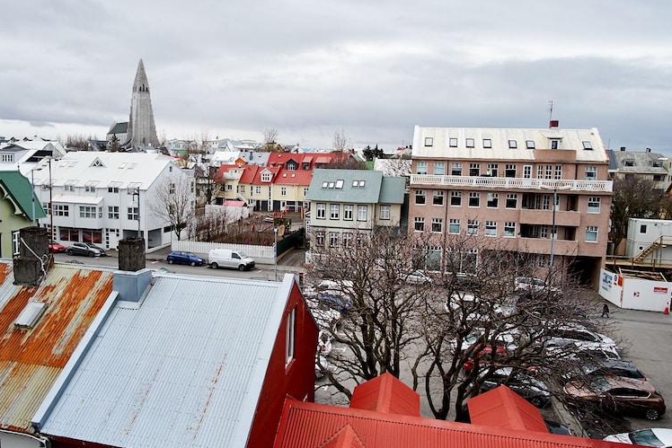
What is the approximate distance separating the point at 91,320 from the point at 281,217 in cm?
4503

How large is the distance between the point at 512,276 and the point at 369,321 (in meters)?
5.59

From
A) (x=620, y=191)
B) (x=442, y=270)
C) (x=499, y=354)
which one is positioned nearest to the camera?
(x=499, y=354)

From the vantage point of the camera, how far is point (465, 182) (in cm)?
3862

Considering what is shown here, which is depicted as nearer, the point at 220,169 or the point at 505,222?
the point at 505,222

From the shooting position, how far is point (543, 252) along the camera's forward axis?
37.8 metres

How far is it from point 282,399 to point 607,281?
32470 millimetres

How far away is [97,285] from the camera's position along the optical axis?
12.7 metres

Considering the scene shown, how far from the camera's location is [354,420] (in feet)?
36.2

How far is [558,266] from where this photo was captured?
30.8m

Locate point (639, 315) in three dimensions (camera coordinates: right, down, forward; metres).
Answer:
(19.54, 5.88, 32.75)

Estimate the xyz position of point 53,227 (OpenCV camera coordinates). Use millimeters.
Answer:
(-26267, 349, 42925)

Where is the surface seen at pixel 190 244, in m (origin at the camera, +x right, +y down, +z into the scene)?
(-13.68, 1.94, 44.40)

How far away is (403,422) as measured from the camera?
10987mm

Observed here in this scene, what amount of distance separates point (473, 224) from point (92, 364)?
1247 inches

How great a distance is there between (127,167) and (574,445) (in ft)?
148

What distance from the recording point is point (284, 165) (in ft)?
244

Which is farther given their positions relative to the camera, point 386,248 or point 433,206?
point 433,206

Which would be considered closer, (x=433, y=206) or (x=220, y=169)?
(x=433, y=206)

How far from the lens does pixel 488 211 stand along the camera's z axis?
38714mm

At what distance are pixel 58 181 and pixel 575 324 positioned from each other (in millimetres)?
45653

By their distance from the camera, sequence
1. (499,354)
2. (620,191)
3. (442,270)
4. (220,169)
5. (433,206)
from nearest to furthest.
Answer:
(499,354)
(442,270)
(433,206)
(620,191)
(220,169)

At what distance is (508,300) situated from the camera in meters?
18.9
